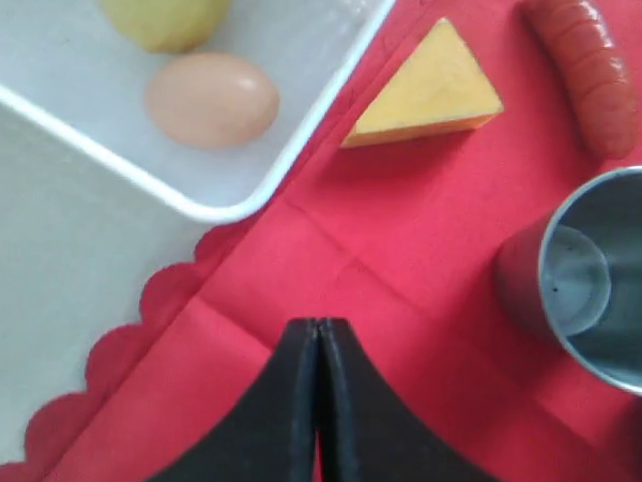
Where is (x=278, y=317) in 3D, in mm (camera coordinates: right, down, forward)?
(-19, 34, 235)

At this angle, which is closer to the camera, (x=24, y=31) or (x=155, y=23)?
(x=155, y=23)

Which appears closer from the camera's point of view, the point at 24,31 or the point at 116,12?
the point at 116,12

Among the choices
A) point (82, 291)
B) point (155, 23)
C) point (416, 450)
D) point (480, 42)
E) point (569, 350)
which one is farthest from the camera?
point (480, 42)

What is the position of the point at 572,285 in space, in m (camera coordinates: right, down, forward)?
(0.120, 0.021, 0.255)

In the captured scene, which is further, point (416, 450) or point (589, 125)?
point (589, 125)

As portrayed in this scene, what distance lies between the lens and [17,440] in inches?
9.04

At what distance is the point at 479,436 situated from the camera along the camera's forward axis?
0.811 feet

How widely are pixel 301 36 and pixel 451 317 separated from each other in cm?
15.4

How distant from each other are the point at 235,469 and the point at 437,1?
260 mm

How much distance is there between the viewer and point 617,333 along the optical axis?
0.24m

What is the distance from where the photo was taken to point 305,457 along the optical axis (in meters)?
0.07

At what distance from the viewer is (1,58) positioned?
0.24 metres

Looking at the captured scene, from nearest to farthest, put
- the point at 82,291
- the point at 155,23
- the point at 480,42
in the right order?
1. the point at 155,23
2. the point at 82,291
3. the point at 480,42

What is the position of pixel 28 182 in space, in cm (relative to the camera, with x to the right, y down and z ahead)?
(-13.3, -2.7, 23.9)

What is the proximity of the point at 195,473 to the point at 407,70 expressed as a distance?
0.20 m

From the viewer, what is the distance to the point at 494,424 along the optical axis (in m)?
0.25

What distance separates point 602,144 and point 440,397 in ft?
0.47

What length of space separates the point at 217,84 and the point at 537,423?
8.21 inches

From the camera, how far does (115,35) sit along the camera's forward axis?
0.25 m

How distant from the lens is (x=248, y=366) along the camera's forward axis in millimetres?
232

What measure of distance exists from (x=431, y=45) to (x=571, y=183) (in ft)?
0.33

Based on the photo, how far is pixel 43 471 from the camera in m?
0.22
